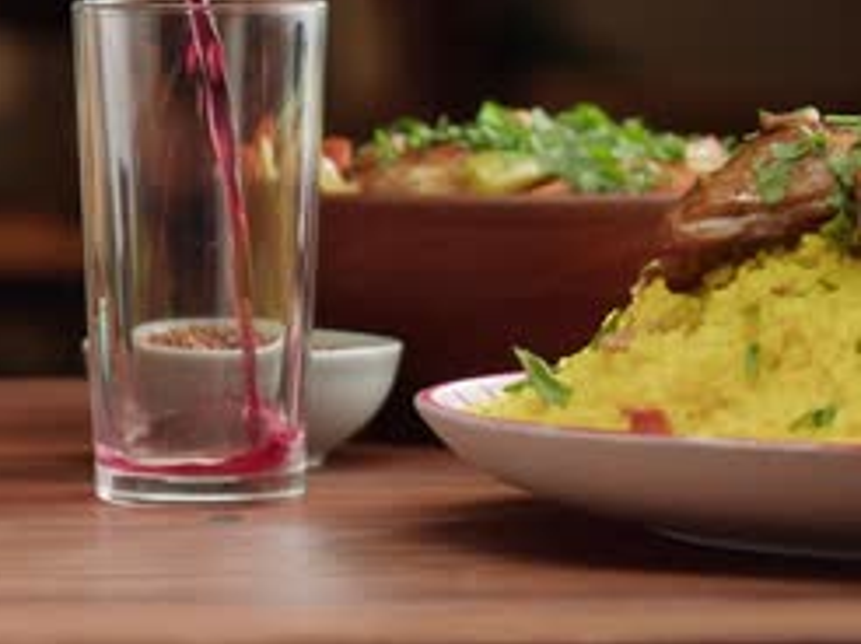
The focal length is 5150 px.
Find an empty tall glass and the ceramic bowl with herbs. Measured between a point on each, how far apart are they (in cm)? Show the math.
Empty tall glass: at (197, 239), depth: about 156.6 cm
Ceramic bowl with herbs: at (495, 229), depth: about 171.9 cm
Gap across the image: about 11.0 cm
Depth gap = 171.9 - 156.6 = 15.3 cm
Straight-line distance = sqrt(gap across the image^2 + depth gap^2) = sqrt(11.0^2 + 15.3^2) = 18.8 cm
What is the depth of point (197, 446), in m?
1.555
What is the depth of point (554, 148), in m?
1.773
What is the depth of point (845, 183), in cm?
150.3
